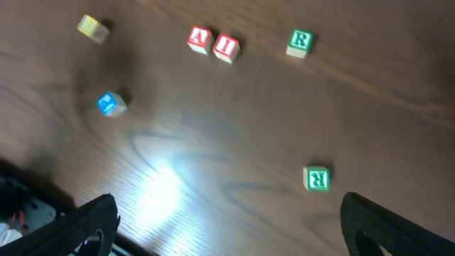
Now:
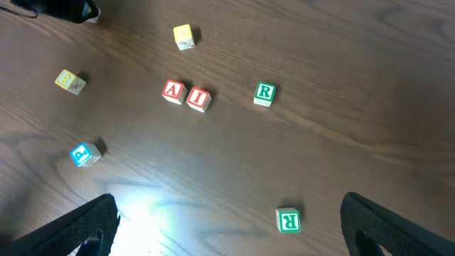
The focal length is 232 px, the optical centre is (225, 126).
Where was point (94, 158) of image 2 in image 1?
[119, 108]
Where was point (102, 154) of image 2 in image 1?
[127, 104]
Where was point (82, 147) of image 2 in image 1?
[107, 96]
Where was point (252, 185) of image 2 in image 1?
[280, 142]
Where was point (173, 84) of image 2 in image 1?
[199, 31]
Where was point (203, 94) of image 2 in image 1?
[231, 42]
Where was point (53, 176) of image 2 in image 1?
[83, 126]
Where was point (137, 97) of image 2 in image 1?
[161, 46]
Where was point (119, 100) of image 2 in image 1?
[143, 49]
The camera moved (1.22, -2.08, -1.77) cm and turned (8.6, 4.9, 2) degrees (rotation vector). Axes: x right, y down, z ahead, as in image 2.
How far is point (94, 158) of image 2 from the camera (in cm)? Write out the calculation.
Match in image 1: (119, 108)
Lens distortion: small
Corrected for the turn = (119, 108) rotated by (-8.6, -4.9, -2) degrees = (94, 147)
Disparity in y = 147 - 158 = -11 px
Pixels from centre = 147 - 126 = 21 px
Depth = (focal length × move down - pixels from centre × move ahead) / disparity = (232 × (-2.08) - 21 × (-1.77)) / (-11) = (-482.56 - (-37.17)) / (-11) = -445.39 / (-11) = 40.5 cm
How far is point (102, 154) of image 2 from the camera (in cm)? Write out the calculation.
Match in image 1: (127, 104)
Lens distortion: small
Corrected for the turn = (127, 104) rotated by (-8.6, -4.9, -2) degrees = (103, 143)
Disparity in y = 143 - 154 = -11 px
Pixels from centre = 143 - 126 = 17 px
Depth = (focal length × move down - pixels from centre × move ahead) / disparity = (232 × (-2.08) - 17 × (-1.77)) / (-11) = (-482.56 - (-30.09)) / (-11) = -452.47 / (-11) = 41.1 cm
